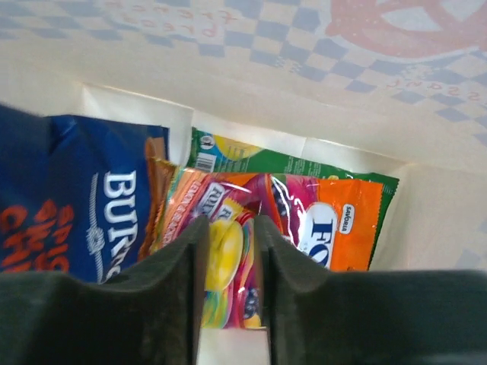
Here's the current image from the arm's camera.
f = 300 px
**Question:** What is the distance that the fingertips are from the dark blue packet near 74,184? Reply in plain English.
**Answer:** approx 77mm

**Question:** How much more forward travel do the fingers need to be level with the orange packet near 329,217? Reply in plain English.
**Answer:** 30mm forward.

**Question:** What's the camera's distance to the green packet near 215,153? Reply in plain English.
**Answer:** Approximately 220mm.

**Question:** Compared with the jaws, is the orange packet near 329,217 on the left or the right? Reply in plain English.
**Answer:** Easy: right.

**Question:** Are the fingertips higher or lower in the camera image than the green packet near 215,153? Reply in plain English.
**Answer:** The fingertips are lower in the camera image.

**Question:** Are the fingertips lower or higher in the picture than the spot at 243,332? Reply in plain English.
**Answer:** The fingertips are higher in the picture.

